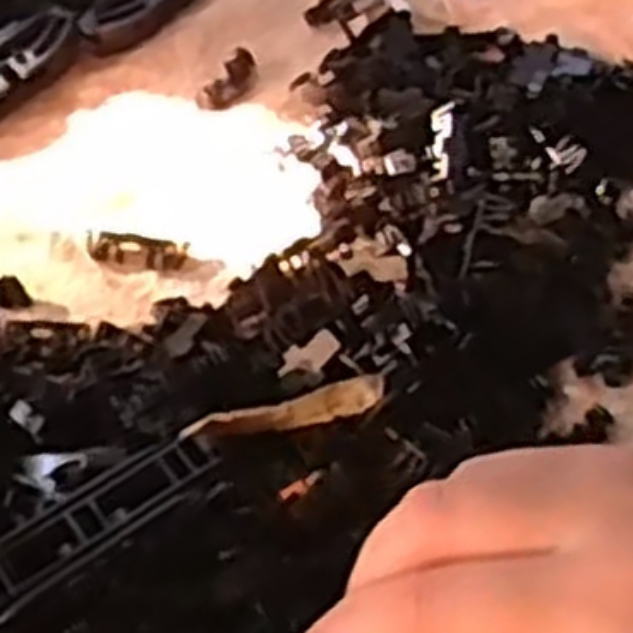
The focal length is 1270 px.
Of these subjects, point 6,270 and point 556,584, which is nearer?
point 556,584

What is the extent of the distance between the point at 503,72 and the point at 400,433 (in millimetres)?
146

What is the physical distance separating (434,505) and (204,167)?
0.236 m

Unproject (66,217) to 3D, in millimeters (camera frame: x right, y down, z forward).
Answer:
(-85, -34, 449)

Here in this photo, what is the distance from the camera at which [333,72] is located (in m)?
0.473

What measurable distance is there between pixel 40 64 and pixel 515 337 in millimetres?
219

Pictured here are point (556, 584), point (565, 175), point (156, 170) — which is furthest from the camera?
point (156, 170)

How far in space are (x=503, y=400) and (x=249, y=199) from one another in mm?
122

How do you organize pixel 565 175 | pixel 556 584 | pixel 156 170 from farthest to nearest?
pixel 156 170 → pixel 565 175 → pixel 556 584

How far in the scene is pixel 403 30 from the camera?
19.07 inches

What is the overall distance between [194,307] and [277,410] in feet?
0.186

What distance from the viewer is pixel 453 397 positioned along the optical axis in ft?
1.217

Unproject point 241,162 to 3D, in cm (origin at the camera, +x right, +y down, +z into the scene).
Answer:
(-2.6, -5.5, 45.5)

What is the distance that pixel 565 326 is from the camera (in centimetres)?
39.0

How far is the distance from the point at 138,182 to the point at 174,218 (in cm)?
2.5

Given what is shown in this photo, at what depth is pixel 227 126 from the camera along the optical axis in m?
0.472

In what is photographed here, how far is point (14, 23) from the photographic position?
50.2 centimetres

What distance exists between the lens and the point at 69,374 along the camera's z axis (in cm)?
38.1

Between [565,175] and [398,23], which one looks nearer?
[565,175]

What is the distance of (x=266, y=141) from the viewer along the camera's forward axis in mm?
459

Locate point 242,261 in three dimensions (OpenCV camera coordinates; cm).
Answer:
(-2.4, -1.8, 42.6)

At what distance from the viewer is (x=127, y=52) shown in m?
0.510
